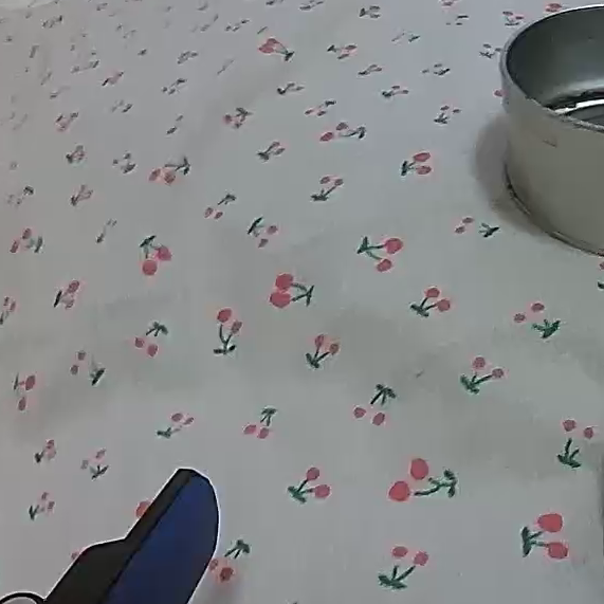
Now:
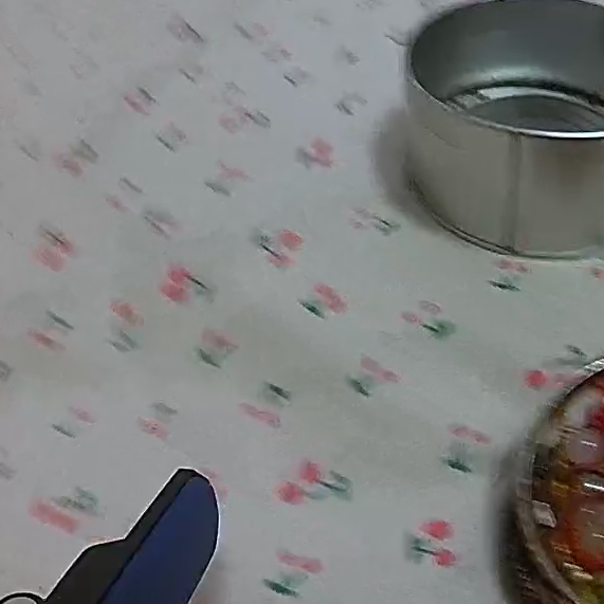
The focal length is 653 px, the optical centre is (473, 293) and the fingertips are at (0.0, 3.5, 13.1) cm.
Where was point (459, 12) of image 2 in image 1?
[551, 23]
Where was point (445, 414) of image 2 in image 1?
[554, 409]
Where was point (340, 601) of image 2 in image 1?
[448, 594]
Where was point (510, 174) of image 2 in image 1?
out of view
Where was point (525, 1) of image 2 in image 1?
out of view
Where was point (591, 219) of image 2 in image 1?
out of view
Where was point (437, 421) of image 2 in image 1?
[545, 417]
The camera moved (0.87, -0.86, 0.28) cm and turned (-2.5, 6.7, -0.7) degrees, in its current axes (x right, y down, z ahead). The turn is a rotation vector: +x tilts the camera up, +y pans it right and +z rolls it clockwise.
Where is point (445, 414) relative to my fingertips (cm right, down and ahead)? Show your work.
Same point in image 1: (554, 409)
Lens distortion: small
Without the rotation = (554, 409) rotated by (2.5, -6.7, 0.7) degrees = (476, 380)
Disparity in y = 380 - 414 = -34 px
Pixels from centre = 380 - 293 = 87 px
Depth = (focal length × move down - pixels from centre × move ahead) / disparity = (653 × (-0.86) - 87 × 0.28) / (-34) = (-561.58 - 24.36) / (-34) = -585.94 / (-34) = 17.2 cm
Right of the camera = (x - centre x) × depth / focal length = (445 - 473) × 17.2 / 653 = -0.7 cm
Down from the camera = (y - centre y) × depth / focal length = (414 - 293) × 17.2 / 653 = 3.2 cm
Offset = (right, down, depth) - fingertips = (-0.7, 3.2, 17.2) - (0.0, 3.5, 13.1) = (-0.7, -0.3, 4.1) cm
Would closing now pinch that exact spot? no
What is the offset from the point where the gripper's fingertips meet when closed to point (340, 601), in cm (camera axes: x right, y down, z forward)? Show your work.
Same point in image 1: (448, 594)
Lens distortion: too large to triangulate
Depth ≈ 14.0 cm
Right of the camera ≈ -3.2 cm
Down from the camera ≈ 7.3 cm
Offset = (right, down, depth) - fingertips = (-3.2, 7.3, 14.0) - (0.0, 3.5, 13.1) = (-3.2, 3.8, 0.9) cm
Would closing now pinch that exact spot? no
